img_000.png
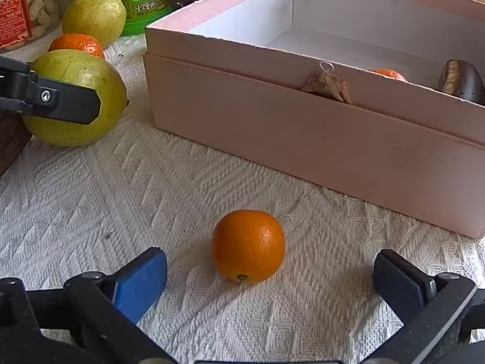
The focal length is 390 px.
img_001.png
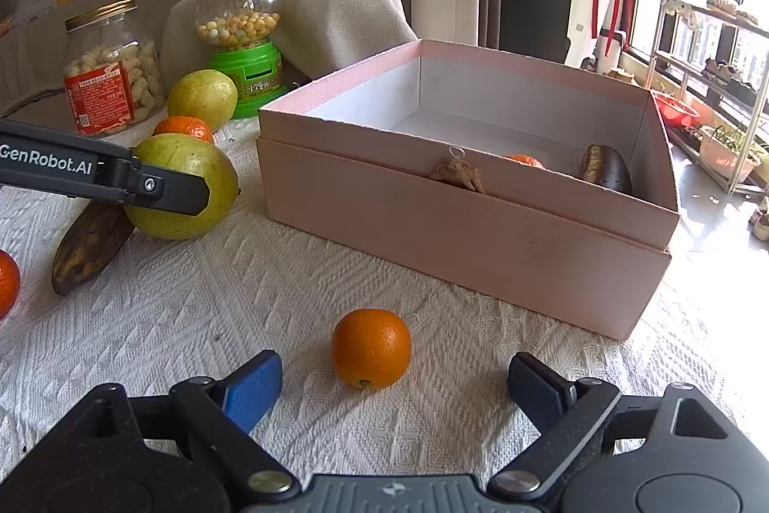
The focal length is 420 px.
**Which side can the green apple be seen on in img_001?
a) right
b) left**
b

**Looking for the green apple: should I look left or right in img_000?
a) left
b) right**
a

